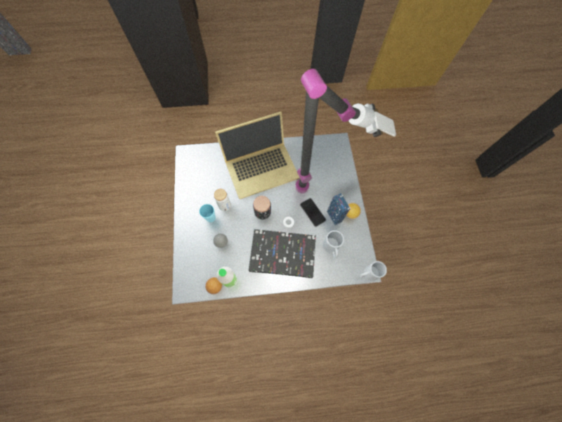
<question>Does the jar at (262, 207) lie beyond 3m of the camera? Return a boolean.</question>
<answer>false</answer>
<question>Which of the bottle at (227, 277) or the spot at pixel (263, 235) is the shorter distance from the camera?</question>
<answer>the bottle at (227, 277)</answer>
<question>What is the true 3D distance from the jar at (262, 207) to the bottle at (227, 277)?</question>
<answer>0.3m</answer>
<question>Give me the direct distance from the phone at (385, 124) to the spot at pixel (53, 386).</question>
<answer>2.4m</answer>
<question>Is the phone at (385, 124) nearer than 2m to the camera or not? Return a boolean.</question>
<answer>true</answer>
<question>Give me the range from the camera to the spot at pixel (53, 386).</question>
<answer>1.8m</answer>
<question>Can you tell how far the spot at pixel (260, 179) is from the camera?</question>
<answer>1.5m</answer>
